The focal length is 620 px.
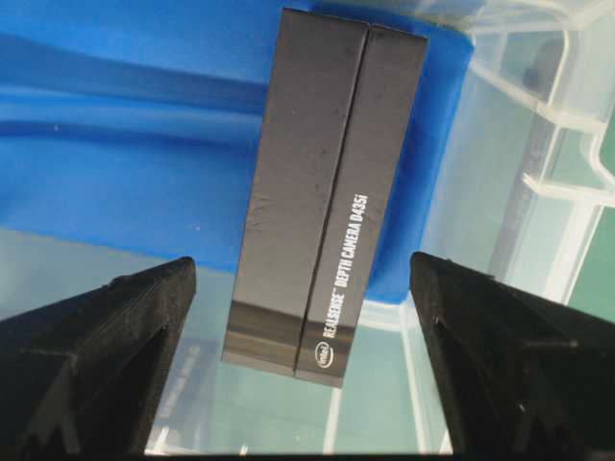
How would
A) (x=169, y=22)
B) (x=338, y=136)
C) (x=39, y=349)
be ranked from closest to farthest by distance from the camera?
1. (x=39, y=349)
2. (x=338, y=136)
3. (x=169, y=22)

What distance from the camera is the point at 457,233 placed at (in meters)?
0.293

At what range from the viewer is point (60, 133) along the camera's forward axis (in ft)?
0.996

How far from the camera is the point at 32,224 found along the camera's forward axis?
0.319m

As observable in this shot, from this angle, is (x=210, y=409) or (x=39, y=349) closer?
(x=39, y=349)

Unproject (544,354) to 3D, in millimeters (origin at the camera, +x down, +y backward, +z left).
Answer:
(16, -86, -33)

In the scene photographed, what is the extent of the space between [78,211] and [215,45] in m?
0.111

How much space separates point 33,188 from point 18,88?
0.162ft

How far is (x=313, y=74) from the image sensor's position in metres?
0.214

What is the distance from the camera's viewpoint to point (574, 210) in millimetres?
186

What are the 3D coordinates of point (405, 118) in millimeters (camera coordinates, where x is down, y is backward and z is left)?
(-42, -217, -35)

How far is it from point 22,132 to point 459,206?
0.695 feet

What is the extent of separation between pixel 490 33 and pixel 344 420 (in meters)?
0.184

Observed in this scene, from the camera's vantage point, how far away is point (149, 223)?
323 millimetres

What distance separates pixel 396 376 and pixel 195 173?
143mm

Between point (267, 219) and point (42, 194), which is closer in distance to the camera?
point (267, 219)

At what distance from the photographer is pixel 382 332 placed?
340mm

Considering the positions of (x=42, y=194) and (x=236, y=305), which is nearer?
(x=236, y=305)

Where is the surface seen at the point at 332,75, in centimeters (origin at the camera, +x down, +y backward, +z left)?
(-5.6, -21.3, -0.9)

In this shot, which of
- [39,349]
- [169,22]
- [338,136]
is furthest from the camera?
[169,22]

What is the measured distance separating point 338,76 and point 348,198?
0.044 m

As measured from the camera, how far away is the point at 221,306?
332 millimetres

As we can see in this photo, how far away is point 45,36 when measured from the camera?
28.4cm
